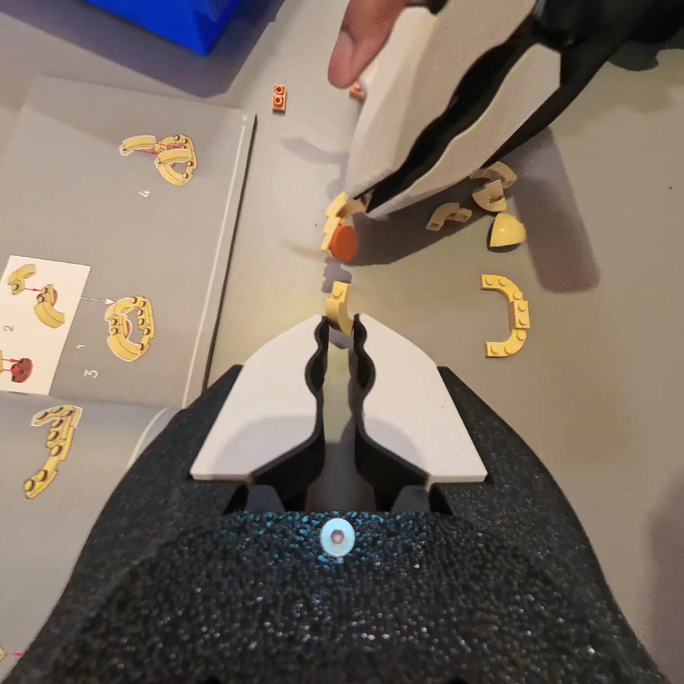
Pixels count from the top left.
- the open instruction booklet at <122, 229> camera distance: 15.5 centimeters
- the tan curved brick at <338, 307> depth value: 12.7 centimeters
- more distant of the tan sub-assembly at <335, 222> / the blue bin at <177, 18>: The blue bin
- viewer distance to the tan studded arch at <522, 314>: 16.3 centimeters
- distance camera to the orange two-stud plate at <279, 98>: 17.6 centimeters
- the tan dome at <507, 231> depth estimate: 16.9 centimeters
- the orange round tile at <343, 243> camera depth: 13.2 centimeters
